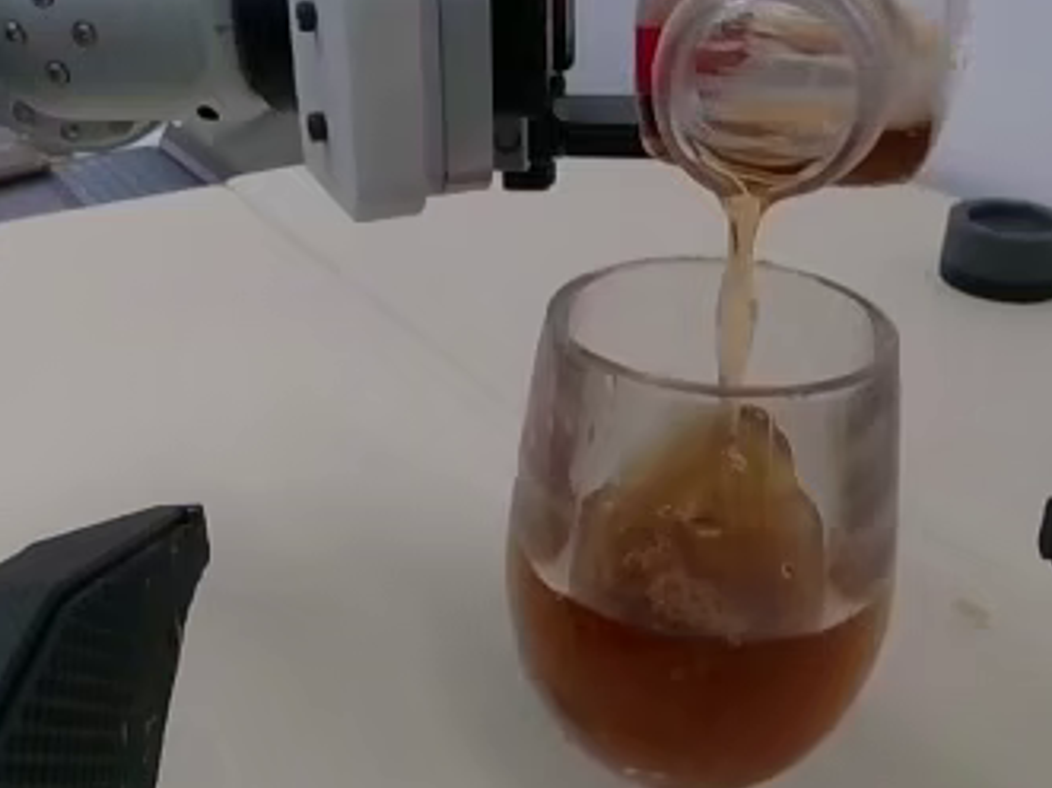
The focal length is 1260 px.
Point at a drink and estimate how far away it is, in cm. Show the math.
Pixel: (707, 675)
Edges: (559, 715), (825, 536)
Size in the image = sqrt((825 - 559)^2 + (715 - 536)^2) = 321 px
Physical size: about 5.5 cm
Distance = focal length * physical size / size in the image = 1260 * 5.5 / 321 = 21.6 cm
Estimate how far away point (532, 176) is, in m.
0.26
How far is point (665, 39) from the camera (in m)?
0.20
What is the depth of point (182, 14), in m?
0.26
